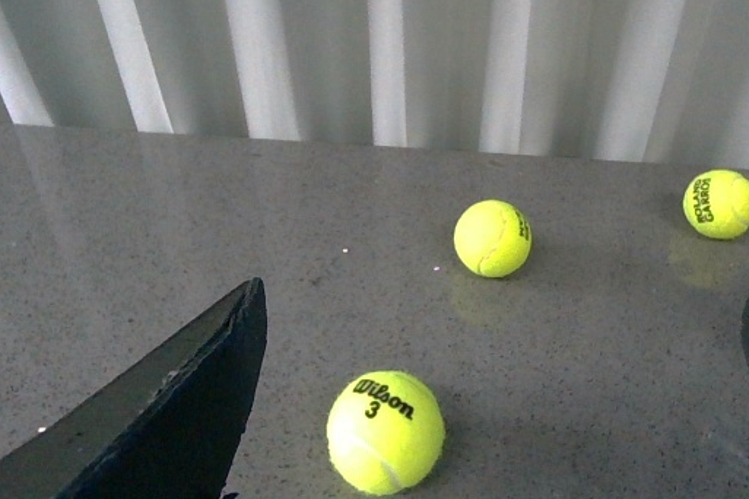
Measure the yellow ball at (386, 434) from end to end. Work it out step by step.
Actual size ≈ 6.6 cm
Edge pixels: (386, 371), (386, 493)
Size in pixels = 493 - 371 = 122 px
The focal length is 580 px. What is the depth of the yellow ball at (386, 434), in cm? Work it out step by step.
Depth = focal length * actual size / size in pixels = 580 * 6.6 / 122 = 31.4 cm
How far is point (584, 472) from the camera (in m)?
0.368
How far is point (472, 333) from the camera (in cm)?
46.6
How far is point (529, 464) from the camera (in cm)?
37.1
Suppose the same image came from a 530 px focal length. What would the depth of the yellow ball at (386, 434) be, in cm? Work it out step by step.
Depth = focal length * actual size / size in pixels = 530 * 6.6 / 122 = 28.7 cm
